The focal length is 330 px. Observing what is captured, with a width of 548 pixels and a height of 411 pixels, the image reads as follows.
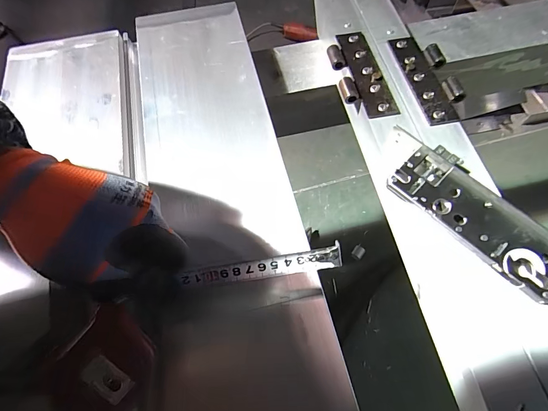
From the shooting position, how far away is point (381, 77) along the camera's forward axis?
42.1 cm

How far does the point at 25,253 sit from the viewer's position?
0.705 ft

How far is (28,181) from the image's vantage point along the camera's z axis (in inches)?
8.48

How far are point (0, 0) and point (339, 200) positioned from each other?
65.01 inches

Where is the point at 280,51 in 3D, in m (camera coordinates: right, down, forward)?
(0.011, -0.245, 0.525)

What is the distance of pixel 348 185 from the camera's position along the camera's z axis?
3.398 feet

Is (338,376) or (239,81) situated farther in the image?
(239,81)

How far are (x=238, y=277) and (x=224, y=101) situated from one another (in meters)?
0.248

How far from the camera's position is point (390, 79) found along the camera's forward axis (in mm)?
428

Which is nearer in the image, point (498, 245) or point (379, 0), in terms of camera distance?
point (498, 245)

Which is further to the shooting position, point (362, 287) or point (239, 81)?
point (362, 287)

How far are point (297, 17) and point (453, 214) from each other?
1.318m

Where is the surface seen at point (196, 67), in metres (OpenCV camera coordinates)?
(-0.103, -0.184, 0.444)

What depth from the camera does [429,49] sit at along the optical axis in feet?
1.443

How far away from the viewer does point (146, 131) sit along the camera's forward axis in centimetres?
39.7

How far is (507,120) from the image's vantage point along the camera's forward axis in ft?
3.777

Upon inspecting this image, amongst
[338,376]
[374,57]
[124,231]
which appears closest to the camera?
[124,231]

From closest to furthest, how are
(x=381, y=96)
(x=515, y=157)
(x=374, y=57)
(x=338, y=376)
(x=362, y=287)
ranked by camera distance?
(x=338, y=376)
(x=381, y=96)
(x=374, y=57)
(x=362, y=287)
(x=515, y=157)

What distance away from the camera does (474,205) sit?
32.2 centimetres

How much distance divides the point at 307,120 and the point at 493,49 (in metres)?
0.308

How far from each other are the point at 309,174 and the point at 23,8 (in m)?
1.417

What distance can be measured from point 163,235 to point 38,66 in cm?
38.0

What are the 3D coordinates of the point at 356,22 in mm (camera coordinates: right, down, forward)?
(120, -265, 479)
